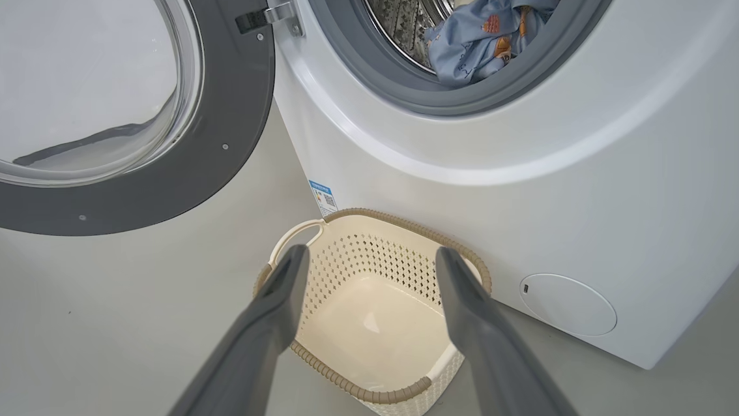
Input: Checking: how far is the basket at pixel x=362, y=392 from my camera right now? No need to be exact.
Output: 30 centimetres
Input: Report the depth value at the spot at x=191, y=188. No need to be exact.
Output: 39 centimetres
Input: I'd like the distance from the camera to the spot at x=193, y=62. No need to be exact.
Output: 33 centimetres
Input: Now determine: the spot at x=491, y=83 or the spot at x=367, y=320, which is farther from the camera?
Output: The spot at x=367, y=320
